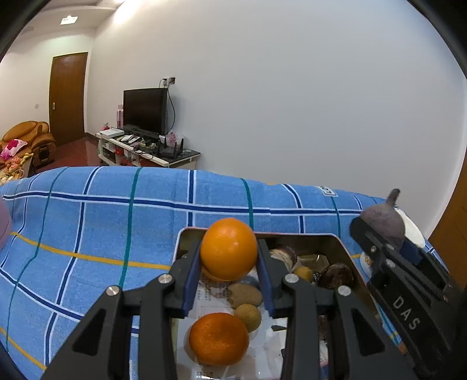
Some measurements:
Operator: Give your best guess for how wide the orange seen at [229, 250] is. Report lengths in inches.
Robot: 1.3 inches
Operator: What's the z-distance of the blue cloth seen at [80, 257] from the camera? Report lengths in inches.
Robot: 6.1 inches
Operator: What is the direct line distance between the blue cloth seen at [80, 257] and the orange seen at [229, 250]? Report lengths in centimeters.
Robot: 19.9 centimeters
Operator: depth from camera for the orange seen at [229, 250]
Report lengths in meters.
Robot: 0.094 meters
